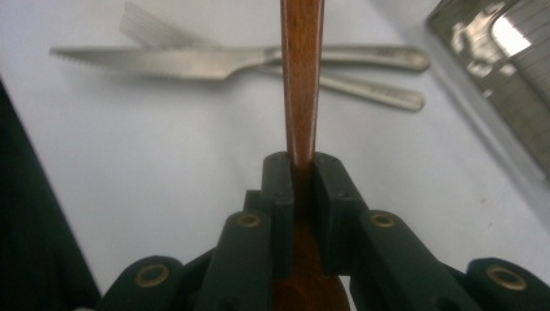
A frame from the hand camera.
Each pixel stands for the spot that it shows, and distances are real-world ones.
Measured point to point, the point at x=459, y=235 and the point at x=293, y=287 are 138 millimetres apart.
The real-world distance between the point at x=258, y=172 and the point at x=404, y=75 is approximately 120 millimetres.
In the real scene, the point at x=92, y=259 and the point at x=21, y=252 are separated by 39 millimetres, point to point.
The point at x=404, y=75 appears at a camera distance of 192 millimetres.
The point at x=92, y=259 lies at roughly 154 millimetres from the camera.
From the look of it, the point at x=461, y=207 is 176 millimetres from the camera.
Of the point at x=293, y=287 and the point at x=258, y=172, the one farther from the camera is the point at x=258, y=172.
